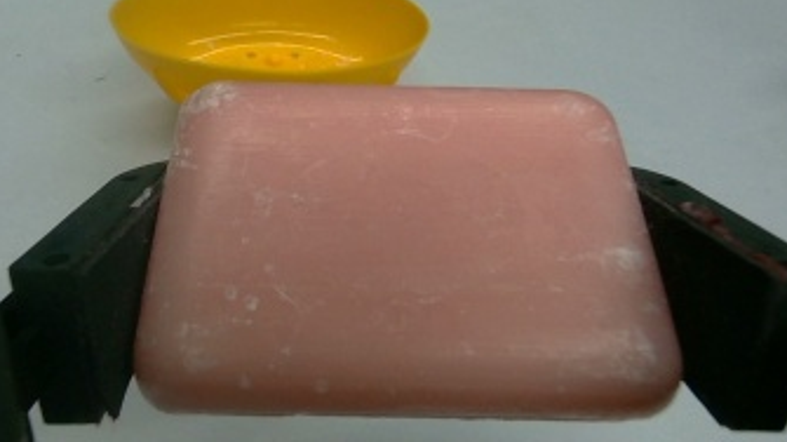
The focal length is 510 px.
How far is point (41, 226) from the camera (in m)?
0.19
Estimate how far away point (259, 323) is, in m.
0.07
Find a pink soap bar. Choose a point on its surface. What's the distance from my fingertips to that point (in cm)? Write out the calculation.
Where the fingertips would meet: pixel (381, 194), depth ≈ 11.4 cm
Pink soap bar: pixel (405, 271), depth ≈ 7.2 cm
Ahead = object depth - fingertip depth = 7.2 - 11.4 = -4.2 cm
Right of the fingertips ≈ 0.0 cm
Down from the fingertips ≈ 0.8 cm
Straight-line distance = √(ahead² + right² + down²) = √((-4.2)² + 0.0² + 0.8²) = 4.3 cm
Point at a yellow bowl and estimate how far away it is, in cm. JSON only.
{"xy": [233, 22], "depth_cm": 23.7}
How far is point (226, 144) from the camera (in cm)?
8.1
